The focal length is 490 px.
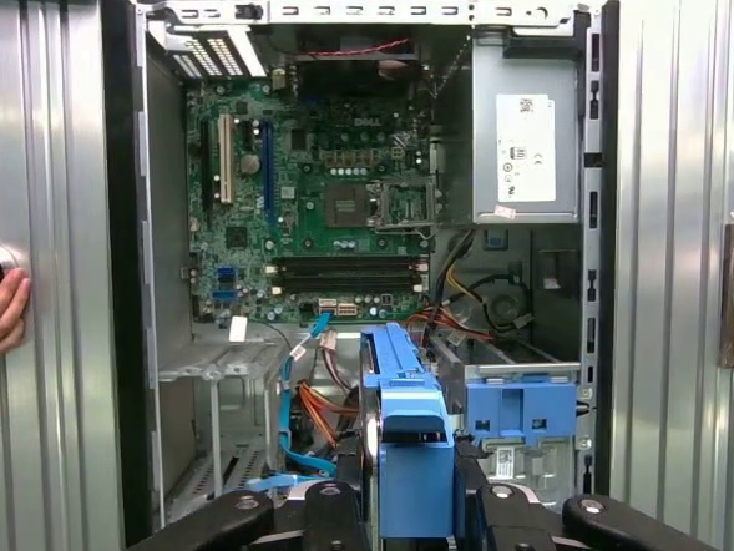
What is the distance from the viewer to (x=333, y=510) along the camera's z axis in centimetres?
10.2

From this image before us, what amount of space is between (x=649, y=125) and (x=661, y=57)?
0.234 ft

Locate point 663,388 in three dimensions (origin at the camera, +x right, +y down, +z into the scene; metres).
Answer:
(0.325, 0.124, 0.537)

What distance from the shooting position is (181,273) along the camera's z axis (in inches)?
18.55

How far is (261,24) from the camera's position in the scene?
1.101 feet

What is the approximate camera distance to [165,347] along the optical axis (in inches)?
15.50

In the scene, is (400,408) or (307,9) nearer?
(400,408)

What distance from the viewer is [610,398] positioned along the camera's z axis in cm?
36.0

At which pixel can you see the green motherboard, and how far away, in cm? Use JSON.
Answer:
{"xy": [330, 182], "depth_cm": 49.4}

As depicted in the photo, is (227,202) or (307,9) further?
(227,202)

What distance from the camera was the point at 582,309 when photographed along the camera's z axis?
361mm

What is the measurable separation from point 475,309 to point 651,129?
269 mm

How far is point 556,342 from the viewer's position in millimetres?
424

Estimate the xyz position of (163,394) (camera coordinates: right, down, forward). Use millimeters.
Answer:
(-175, 102, 422)

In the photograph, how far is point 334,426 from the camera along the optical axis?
464 millimetres

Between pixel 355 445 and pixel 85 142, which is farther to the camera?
pixel 85 142

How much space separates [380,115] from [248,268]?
203mm

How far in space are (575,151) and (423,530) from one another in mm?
309
